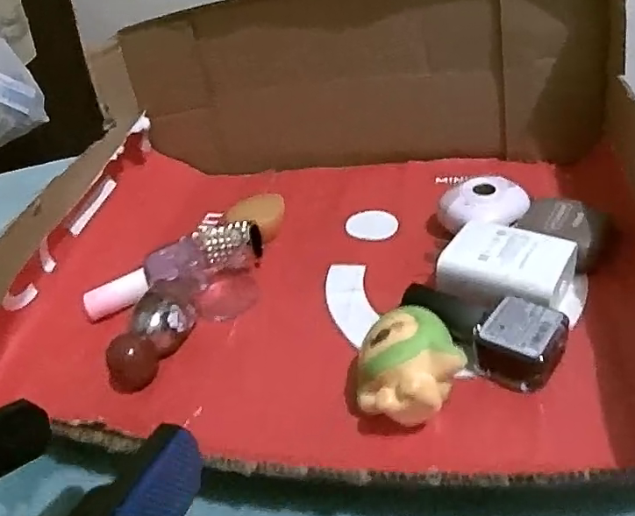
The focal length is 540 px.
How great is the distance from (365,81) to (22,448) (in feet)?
0.994

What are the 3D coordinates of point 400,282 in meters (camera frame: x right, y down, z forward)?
(0.043, 0.013, 0.278)

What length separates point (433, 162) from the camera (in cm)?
37.0

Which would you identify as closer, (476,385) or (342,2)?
(476,385)

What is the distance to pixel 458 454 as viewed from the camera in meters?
0.191

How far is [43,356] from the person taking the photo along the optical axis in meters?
0.285

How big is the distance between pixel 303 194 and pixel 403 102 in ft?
0.305

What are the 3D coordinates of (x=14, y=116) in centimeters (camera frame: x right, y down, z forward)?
(-72.1, -32.4, 108.4)

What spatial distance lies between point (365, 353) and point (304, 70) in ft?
0.747

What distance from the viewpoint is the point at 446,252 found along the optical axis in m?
0.249

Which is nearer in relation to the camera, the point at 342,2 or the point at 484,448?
the point at 484,448

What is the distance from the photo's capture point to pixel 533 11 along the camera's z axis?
0.288 m

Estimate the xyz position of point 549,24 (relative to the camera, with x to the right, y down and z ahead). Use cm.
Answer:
(13.8, -14.9, 29.0)

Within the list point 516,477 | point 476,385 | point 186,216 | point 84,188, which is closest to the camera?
point 516,477

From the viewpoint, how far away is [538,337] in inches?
7.92

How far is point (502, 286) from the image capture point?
22.9 cm

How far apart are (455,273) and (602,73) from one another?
182 millimetres

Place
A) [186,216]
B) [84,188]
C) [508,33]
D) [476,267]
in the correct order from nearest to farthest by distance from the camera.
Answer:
[476,267], [508,33], [84,188], [186,216]

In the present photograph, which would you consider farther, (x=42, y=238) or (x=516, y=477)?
(x=42, y=238)

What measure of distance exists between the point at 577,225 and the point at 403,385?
0.141 m

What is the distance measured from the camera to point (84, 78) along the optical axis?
1491mm

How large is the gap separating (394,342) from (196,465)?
104mm

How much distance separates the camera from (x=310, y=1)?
1.074 feet
